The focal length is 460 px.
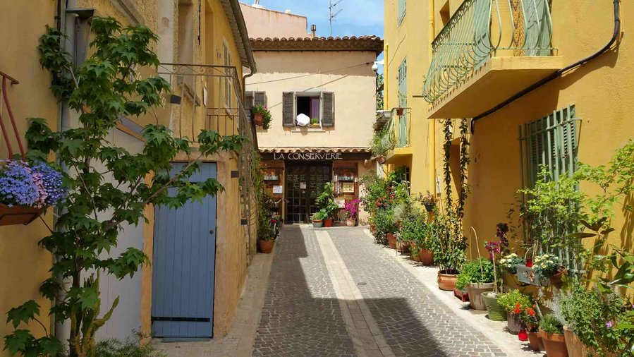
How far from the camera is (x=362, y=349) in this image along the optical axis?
5.50 m

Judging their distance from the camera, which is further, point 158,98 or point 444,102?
point 444,102

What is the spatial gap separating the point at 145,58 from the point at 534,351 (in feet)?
16.1

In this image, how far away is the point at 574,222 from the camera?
4766 millimetres

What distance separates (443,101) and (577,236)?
141 inches

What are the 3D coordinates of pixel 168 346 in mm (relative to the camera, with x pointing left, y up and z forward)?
(1756, -1985, 5418)

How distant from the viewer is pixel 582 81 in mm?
4867

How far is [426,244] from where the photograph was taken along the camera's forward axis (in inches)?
395

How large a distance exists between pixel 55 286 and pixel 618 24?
512 centimetres

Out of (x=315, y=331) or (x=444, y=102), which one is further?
(x=444, y=102)

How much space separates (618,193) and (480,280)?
9.78ft

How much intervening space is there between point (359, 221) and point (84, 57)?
612 inches

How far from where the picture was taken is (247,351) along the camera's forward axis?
17.4ft

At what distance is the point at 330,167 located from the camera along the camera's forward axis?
1878 cm

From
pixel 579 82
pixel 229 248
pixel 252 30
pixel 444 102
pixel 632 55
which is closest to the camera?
pixel 632 55

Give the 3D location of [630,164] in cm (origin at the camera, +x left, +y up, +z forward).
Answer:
(-269, 12, 393)

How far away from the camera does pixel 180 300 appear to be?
18.8 ft

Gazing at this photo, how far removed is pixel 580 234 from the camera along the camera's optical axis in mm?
4176

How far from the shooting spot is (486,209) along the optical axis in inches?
308

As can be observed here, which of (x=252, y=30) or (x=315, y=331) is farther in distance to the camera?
(x=252, y=30)

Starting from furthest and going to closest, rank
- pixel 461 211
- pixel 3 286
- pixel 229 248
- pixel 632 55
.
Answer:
pixel 461 211, pixel 229 248, pixel 632 55, pixel 3 286

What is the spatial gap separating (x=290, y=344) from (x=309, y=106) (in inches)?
568

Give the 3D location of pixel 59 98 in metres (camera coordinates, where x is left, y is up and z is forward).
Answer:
(1.76, 0.55, 3.14)
